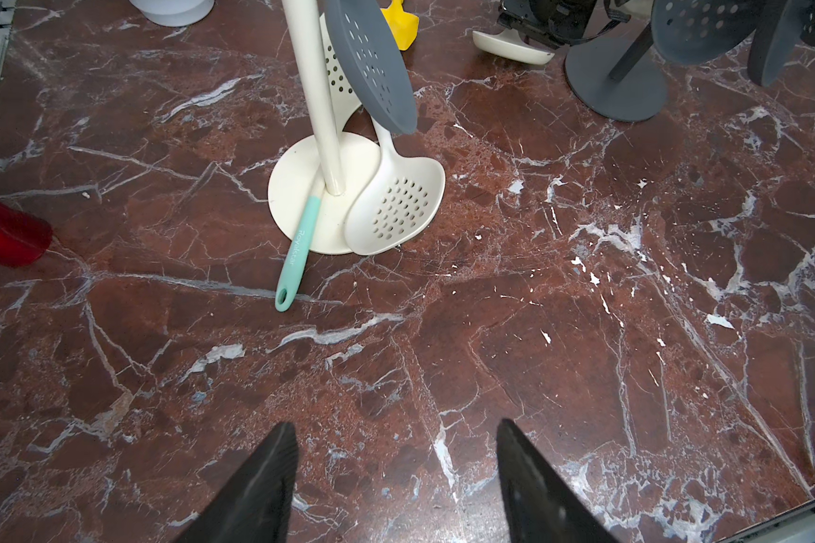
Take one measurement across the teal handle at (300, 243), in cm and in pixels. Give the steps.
Physical size ≈ 11.0 cm
Endpoints: (279, 311), (316, 196)
Size in the image = √((316 - 279)² + (311 - 196)²) = 121 px
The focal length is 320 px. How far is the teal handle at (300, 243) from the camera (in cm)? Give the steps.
Depth = focal length × physical size / size in the image = 320 × 11.0 / 121 = 29.1 cm
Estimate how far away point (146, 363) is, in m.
0.273
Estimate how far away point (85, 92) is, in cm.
35.9
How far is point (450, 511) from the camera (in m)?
0.255
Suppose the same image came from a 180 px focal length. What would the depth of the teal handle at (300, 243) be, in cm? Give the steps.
Depth = focal length × physical size / size in the image = 180 × 11.0 / 121 = 16.4 cm
